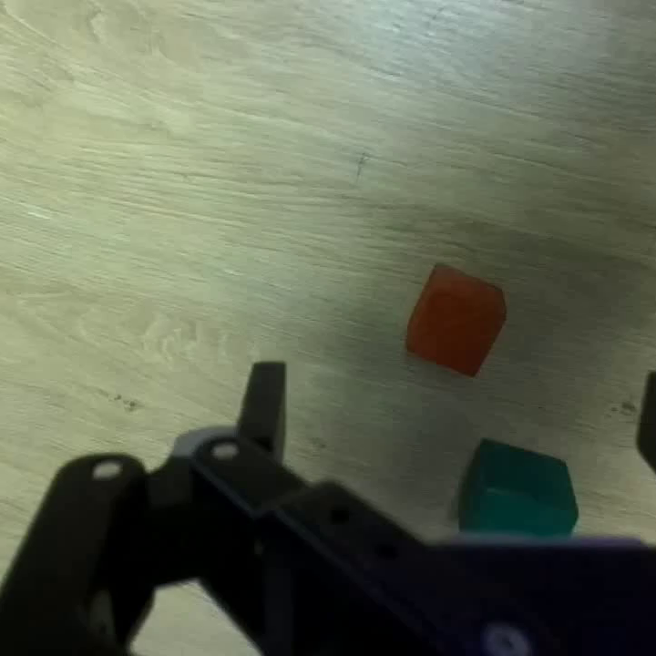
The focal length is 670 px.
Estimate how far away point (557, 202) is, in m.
0.338
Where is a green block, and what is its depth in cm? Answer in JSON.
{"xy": [516, 499], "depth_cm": 35.7}
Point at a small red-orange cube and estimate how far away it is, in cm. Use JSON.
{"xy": [459, 312], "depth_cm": 33.8}
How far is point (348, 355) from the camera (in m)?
0.392
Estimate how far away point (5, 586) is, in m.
0.084
